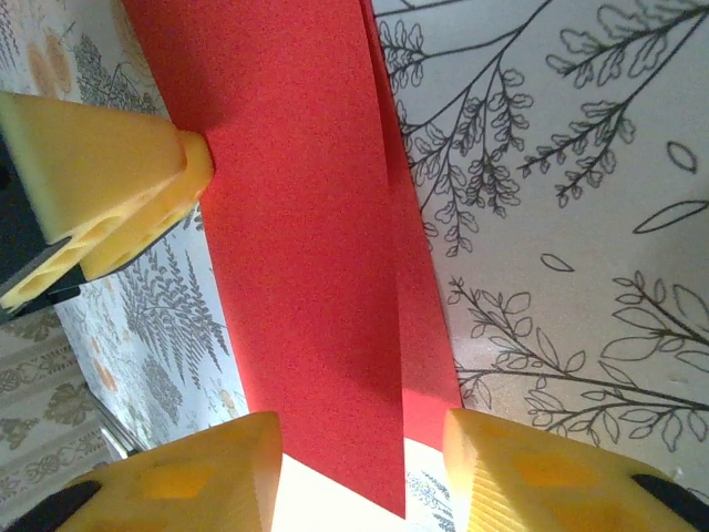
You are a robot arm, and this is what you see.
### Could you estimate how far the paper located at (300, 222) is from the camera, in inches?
The depth is 5 inches.

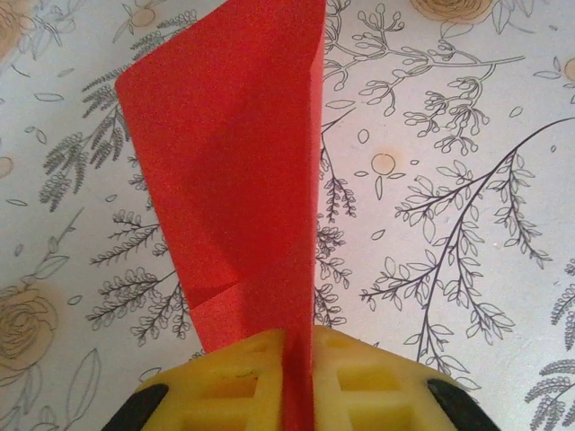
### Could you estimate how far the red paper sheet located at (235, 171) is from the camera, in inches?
The depth is 5 inches.

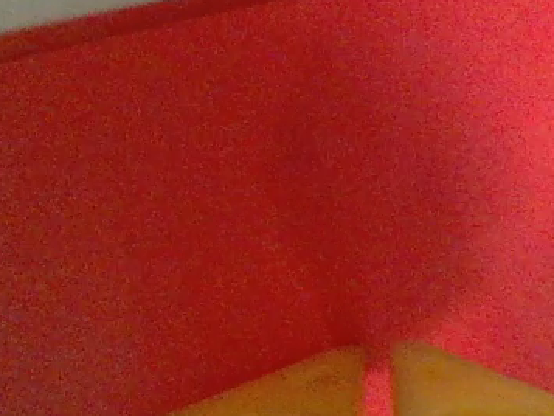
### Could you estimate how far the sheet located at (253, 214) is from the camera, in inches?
The depth is 3 inches.

